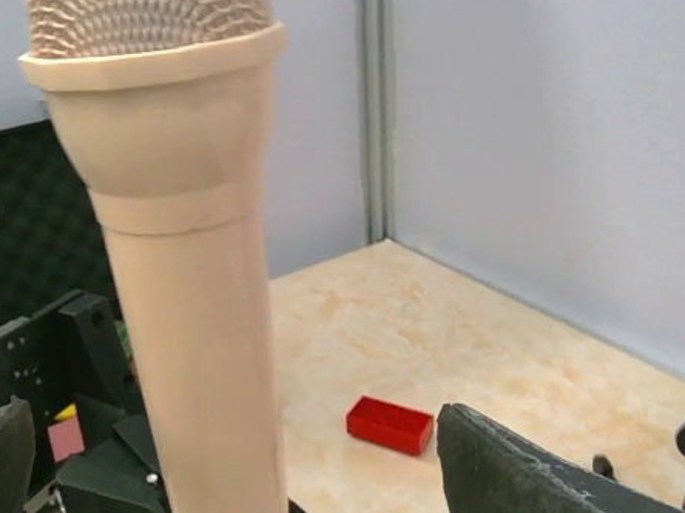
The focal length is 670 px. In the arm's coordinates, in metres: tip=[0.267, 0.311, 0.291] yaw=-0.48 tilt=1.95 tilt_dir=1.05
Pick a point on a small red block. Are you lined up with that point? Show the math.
Small red block: at (386, 424)
Spot straight below the gripper: (235, 419)
Offset right in the picture ≈ 0.092 m
Offset up in the picture ≈ 0.315 m
Picture right, in the arm's axes = (cos(yaw), sin(yaw)) = (cos(-0.48), sin(-0.48)) = (0.887, -0.462)
Picture up, in the arm's axes = (-sin(yaw), cos(yaw)) = (0.462, 0.887)
Move = offset right · picture right + offset up · picture up = 0.092 · (0.887, -0.462) + 0.315 · (0.462, 0.887) = (0.227, 0.237) m
New position = tip + move = (0.267, 0.311) + (0.227, 0.237) = (0.494, 0.548) m
Distance to move = √(0.227² + 0.237²) = 0.328 m
Lined up (within 0.02 m)? 0.328 ≥ 0.02, so no
